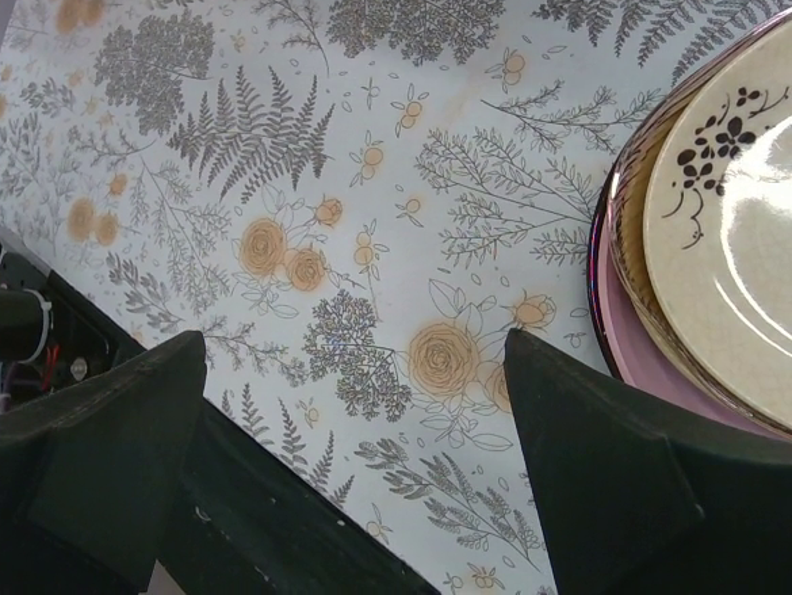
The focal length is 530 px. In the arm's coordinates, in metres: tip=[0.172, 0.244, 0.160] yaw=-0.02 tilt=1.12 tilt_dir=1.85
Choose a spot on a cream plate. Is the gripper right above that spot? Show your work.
Cream plate: at (718, 205)
Where the gripper would land: (503, 353)
Error right in the image ≈ 0.096 m
Error up in the image ≈ 0.054 m
Image right, in the arm's axes = (cos(yaw), sin(yaw)) = (cos(-0.02), sin(-0.02)) = (1.000, -0.020)
Image up, in the arm's axes = (-sin(yaw), cos(yaw)) = (0.020, 1.000)
Move = error right * image right + error up * image up = 0.096 * (1.000, -0.020) + 0.054 * (0.020, 1.000) = (0.097, 0.052) m
Target = tip + move = (0.172, 0.244) + (0.097, 0.052) = (0.269, 0.296) m
Length of the move = sqrt(0.097^2 + 0.052^2) = 0.110 m
Lined up (within 0.02 m)? 0.110 >= 0.02, so no
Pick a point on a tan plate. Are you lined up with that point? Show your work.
Tan plate: at (634, 167)
Where the gripper would land: (503, 353)
Error right in the image ≈ 0.069 m
Error up in the image ≈ 0.069 m
Image right, in the arm's axes = (cos(yaw), sin(yaw)) = (cos(-0.02), sin(-0.02)) = (1.000, -0.020)
Image up, in the arm's axes = (-sin(yaw), cos(yaw)) = (0.020, 1.000)
Move = error right * image right + error up * image up = 0.069 * (1.000, -0.020) + 0.069 * (0.020, 1.000) = (0.070, 0.068) m
Target = tip + move = (0.172, 0.244) + (0.070, 0.068) = (0.242, 0.312) m
Length of the move = sqrt(0.070^2 + 0.068^2) = 0.098 m
Lined up (within 0.02 m)? 0.098 >= 0.02, so no
